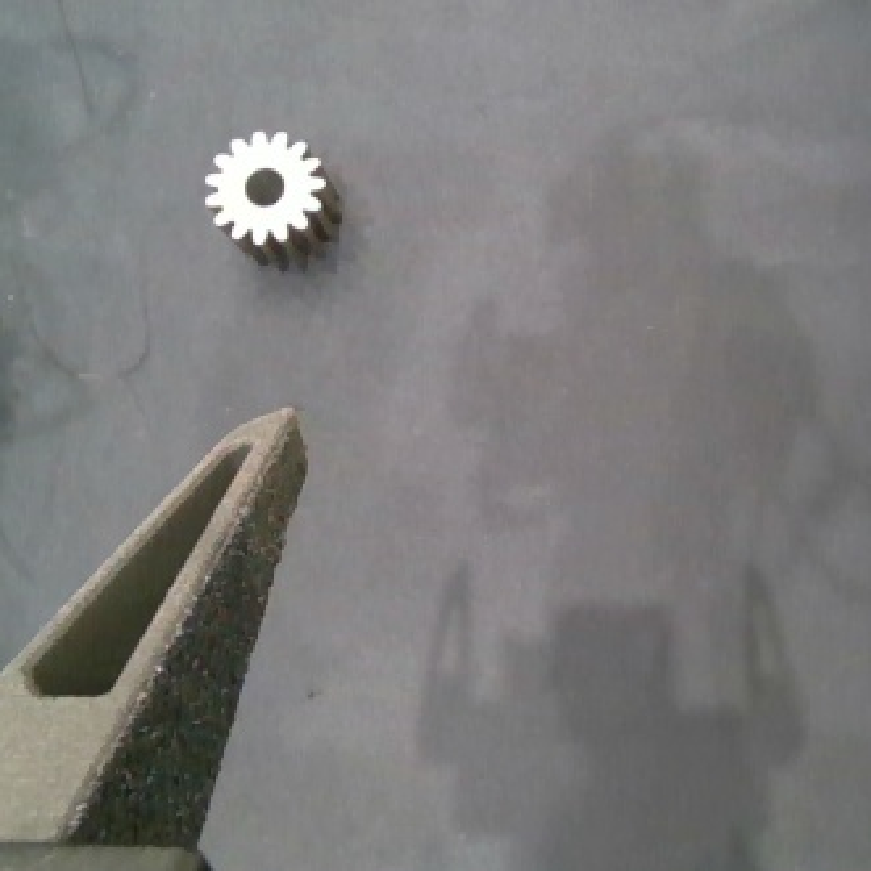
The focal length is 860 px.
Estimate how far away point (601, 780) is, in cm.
29.5
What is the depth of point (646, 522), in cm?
30.8
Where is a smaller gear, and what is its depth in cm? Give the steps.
Pixel: (274, 201)
Edges: (235, 239), (315, 159)
Apparent span = √((315 − 235)² + (239 − 159)²) = 113 px
True span ≈ 4.0 cm
Distance from the camera = focal length × true span / apparent span = 860 × 4.0 / 113 = 30.4 cm
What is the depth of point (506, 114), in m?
0.330
